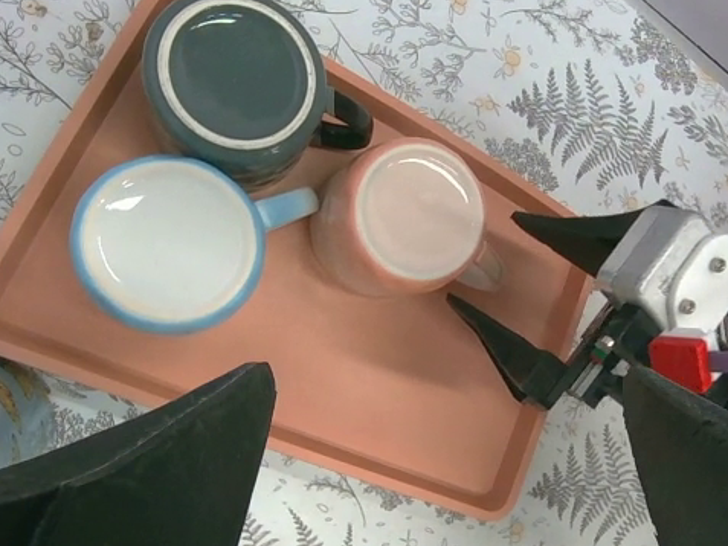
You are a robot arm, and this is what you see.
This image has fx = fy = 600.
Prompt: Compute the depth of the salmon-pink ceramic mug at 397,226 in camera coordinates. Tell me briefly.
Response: The salmon-pink ceramic mug at 397,226 sits about 0.309 meters away.

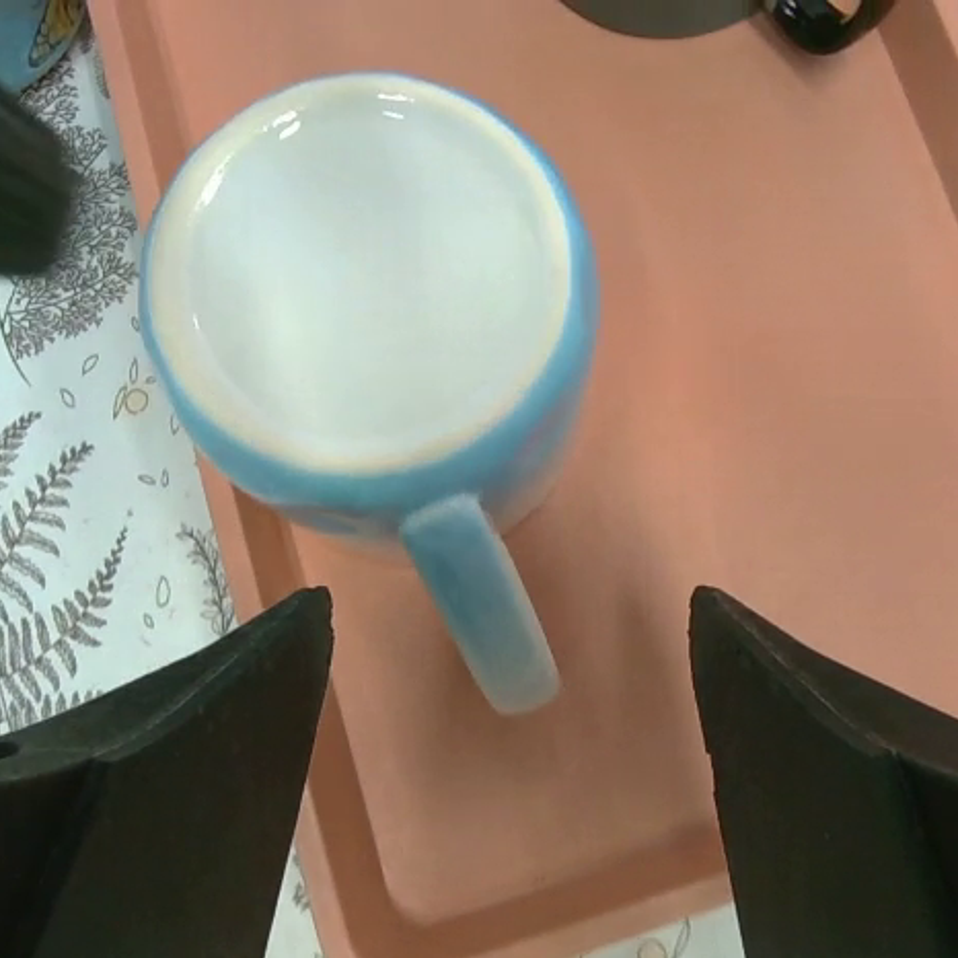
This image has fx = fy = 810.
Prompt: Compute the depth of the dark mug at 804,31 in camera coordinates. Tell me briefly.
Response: The dark mug at 804,31 sits about 0.222 meters away.

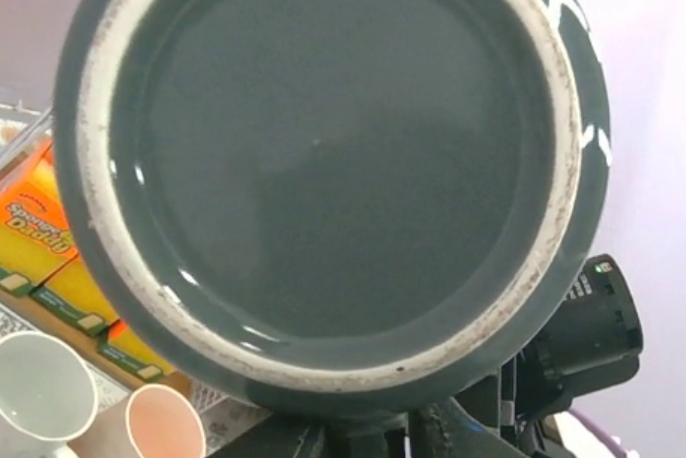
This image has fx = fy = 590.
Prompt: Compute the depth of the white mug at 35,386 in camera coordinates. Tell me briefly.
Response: The white mug at 35,386 sits about 0.460 meters away.

